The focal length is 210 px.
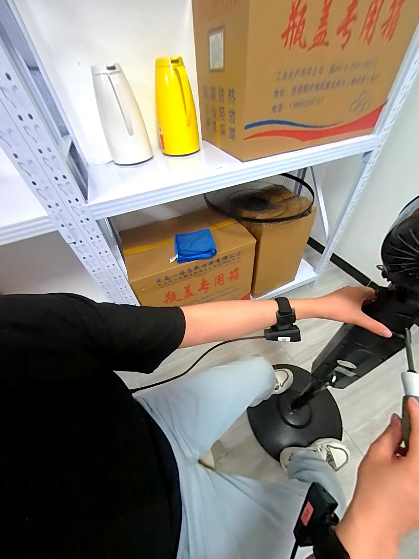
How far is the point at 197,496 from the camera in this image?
17.12 inches

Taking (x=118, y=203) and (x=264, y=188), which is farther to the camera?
(x=264, y=188)

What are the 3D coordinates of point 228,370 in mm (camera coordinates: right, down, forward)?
(54, 262, 595)

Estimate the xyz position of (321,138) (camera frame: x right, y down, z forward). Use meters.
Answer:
(0.417, -0.527, 0.773)

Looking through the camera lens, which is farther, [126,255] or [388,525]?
[126,255]

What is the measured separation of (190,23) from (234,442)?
161.5 centimetres

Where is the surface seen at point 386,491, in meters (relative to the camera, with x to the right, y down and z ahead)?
(0.205, 0.245, 0.239)

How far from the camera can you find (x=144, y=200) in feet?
2.091

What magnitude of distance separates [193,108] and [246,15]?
0.413 meters

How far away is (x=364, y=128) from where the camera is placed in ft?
2.649

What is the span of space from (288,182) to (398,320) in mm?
1086

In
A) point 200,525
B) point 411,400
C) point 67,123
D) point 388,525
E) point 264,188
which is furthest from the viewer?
point 264,188

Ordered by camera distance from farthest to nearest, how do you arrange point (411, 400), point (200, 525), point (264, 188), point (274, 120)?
point (264, 188), point (274, 120), point (200, 525), point (411, 400)

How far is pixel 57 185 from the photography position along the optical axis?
1.781 ft

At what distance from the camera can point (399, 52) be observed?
0.667 m

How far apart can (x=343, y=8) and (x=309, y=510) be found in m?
1.078

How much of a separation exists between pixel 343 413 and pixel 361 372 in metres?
0.765

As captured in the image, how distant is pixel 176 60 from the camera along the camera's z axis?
0.638 metres

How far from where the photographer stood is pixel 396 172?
1.395 metres

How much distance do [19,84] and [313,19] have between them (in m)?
0.710

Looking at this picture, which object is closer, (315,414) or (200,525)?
(200,525)

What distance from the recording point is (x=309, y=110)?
679 millimetres

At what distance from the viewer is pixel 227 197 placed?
45.58 inches
